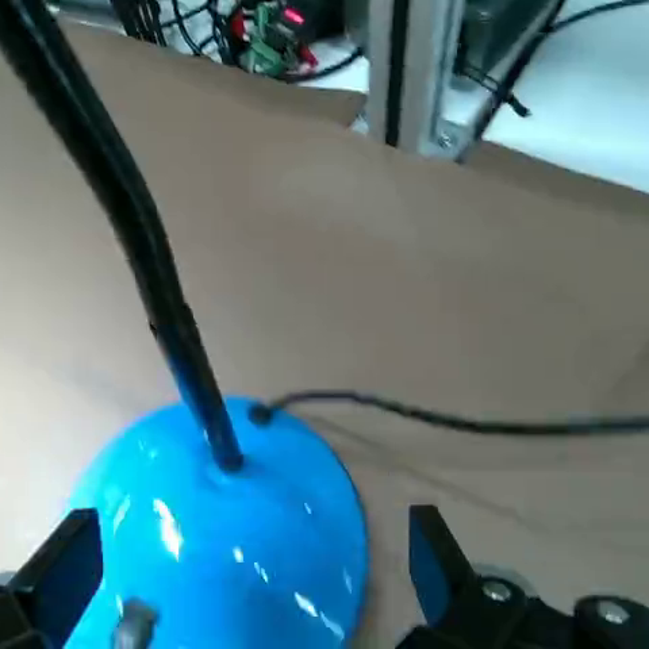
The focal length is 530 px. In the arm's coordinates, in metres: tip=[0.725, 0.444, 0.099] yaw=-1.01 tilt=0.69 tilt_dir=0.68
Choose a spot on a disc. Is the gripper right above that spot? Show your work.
Disc: at (226, 525)
Where the gripper would land: (286, 552)
Offset right in the image ~ -0.026 m
Offset up in the image ~ 0.010 m
Image right, in the arm's axes = (cos(yaw), sin(yaw)) = (cos(-1.01), sin(-1.01)) = (0.532, -0.847)
Image up, in the arm's axes = (-sin(yaw), cos(yaw)) = (0.847, 0.532)
Move = offset right * image right + offset up * image up = -0.026 * (0.532, -0.847) + 0.010 * (0.847, 0.532) = (-0.005, 0.027) m
New position = tip + move = (0.725, 0.444) + (-0.005, 0.027) = (0.720, 0.471) m
Length of the move = sqrt((-0.005)**2 + 0.027**2) = 0.027 m
Lined up (within 0.02 m)? 0.027 >= 0.02, so no
